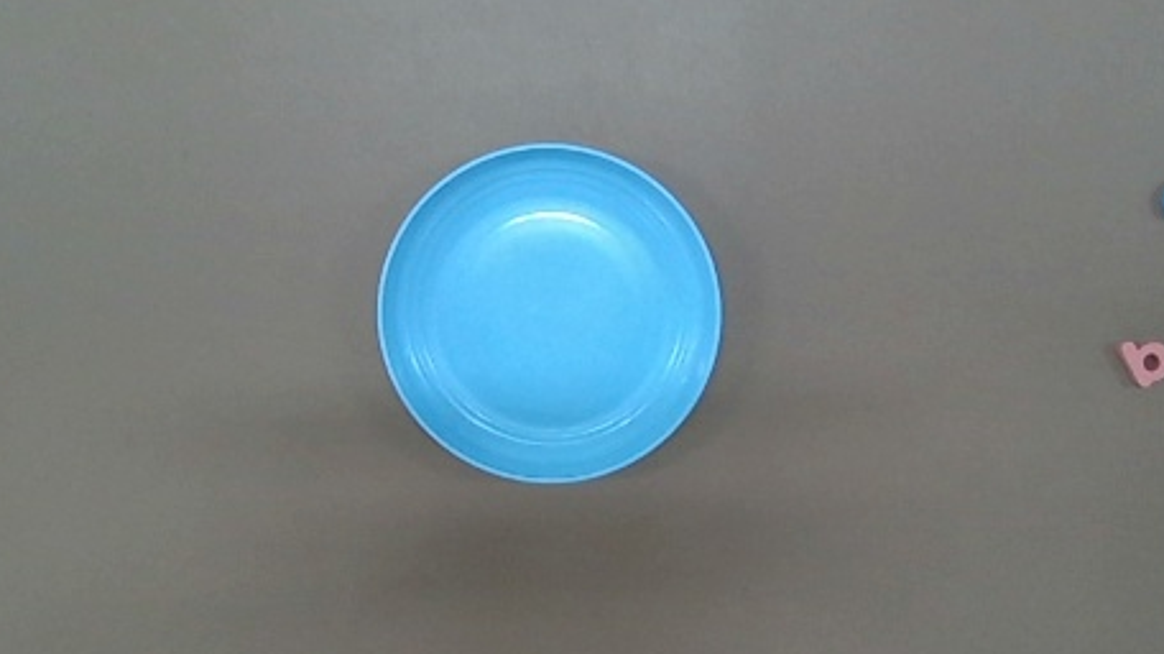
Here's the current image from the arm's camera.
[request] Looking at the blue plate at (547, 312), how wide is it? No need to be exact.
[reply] 20 cm
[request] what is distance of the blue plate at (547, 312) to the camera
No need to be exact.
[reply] 59 cm
